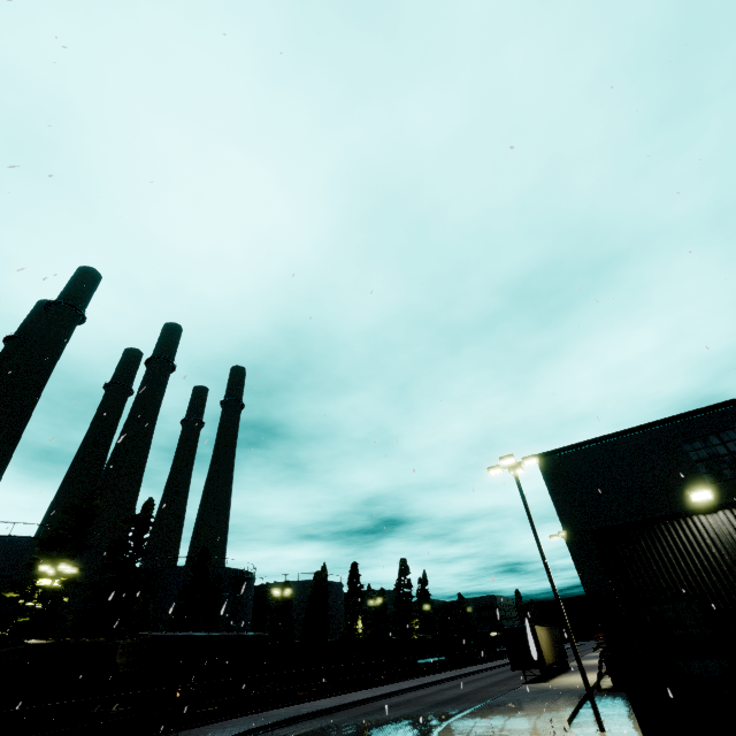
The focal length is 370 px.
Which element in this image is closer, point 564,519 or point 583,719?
point 564,519

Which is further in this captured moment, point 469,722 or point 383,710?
point 383,710

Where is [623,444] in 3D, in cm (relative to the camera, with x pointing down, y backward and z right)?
(255, -1226, 852)

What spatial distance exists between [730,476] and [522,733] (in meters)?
11.8

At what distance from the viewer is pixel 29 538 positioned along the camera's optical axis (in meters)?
32.0

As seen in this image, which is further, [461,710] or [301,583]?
[301,583]

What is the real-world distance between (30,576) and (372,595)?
6148cm

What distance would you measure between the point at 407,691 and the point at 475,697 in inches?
427

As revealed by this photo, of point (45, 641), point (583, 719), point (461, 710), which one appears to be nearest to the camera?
point (583, 719)

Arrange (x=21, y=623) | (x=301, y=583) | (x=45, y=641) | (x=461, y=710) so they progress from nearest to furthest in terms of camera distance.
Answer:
1. (x=461, y=710)
2. (x=45, y=641)
3. (x=21, y=623)
4. (x=301, y=583)

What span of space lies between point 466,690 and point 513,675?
13682 millimetres

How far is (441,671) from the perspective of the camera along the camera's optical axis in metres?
55.5

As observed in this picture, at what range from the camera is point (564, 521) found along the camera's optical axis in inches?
468

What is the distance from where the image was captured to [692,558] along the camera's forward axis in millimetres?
10086

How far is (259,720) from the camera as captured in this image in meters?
23.2

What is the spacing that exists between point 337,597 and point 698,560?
66.7 m

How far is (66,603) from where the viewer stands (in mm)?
32250

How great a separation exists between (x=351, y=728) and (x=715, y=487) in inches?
820

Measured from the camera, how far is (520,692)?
76.6 ft

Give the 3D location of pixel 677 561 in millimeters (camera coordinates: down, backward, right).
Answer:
(5373, -10203, 8593)

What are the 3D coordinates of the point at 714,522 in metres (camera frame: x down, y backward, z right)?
(4.29, -10.21, 9.62)

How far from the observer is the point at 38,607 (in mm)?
27656

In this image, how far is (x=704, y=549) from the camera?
33.0ft
